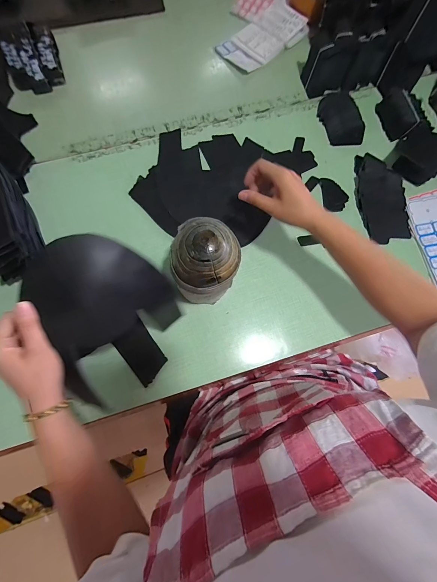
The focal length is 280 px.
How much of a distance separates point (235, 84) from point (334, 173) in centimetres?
31.4

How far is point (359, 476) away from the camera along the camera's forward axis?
0.195 m

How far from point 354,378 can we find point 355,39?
0.666 m

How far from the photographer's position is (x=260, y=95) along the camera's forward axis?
0.637 m

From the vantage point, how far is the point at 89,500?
12.29 inches

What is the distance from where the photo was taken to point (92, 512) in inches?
12.17

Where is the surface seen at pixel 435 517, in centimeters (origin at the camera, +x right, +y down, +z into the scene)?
(13.0, 13.5, 16.5)

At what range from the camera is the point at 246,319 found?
51.3 cm

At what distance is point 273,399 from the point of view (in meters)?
0.371

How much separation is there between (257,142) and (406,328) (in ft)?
1.555

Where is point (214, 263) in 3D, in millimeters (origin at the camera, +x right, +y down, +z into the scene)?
(-6, -37, 368)

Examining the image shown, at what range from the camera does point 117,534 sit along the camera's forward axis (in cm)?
31.3

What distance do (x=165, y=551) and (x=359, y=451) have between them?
0.169m

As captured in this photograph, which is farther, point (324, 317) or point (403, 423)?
point (324, 317)

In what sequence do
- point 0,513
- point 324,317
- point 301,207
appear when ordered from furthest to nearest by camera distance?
point 0,513 → point 324,317 → point 301,207

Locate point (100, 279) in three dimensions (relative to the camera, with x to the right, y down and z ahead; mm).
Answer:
(-149, -14, 347)

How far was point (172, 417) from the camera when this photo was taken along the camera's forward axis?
0.532 m

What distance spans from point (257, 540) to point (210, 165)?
595mm

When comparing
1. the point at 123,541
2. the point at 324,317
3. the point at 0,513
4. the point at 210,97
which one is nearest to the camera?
the point at 123,541

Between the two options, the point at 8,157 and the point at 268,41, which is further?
the point at 268,41

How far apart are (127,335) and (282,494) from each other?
35.7 cm

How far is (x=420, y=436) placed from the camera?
0.632 ft
